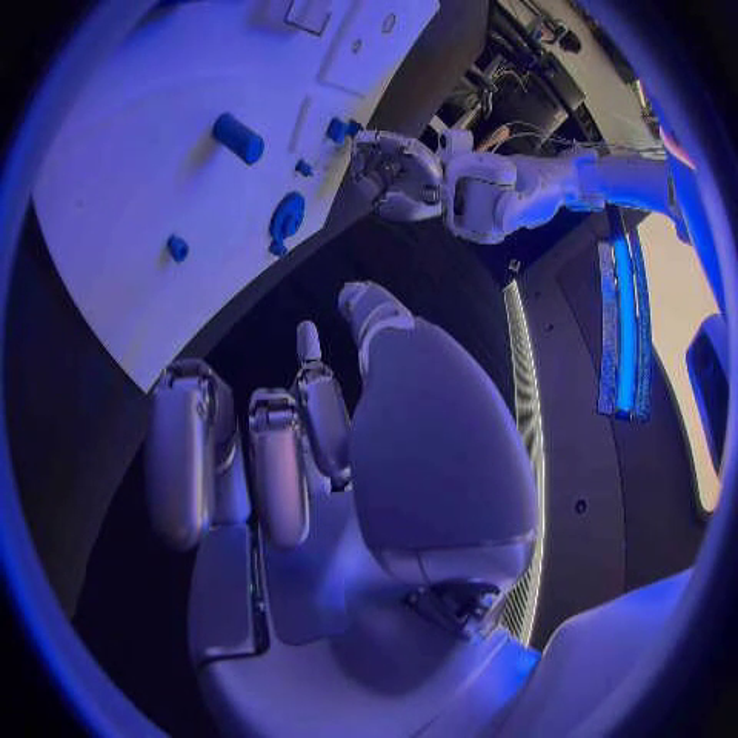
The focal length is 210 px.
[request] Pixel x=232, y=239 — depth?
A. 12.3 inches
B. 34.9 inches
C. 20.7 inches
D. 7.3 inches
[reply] D
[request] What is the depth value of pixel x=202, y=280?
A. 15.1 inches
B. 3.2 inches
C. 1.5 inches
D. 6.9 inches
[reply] D
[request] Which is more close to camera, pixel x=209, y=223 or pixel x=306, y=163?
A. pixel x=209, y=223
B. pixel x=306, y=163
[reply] A
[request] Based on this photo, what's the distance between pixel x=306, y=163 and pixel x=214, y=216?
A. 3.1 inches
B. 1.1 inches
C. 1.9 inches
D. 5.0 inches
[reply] D
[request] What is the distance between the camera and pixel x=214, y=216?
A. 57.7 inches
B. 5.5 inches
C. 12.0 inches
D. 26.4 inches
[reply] B
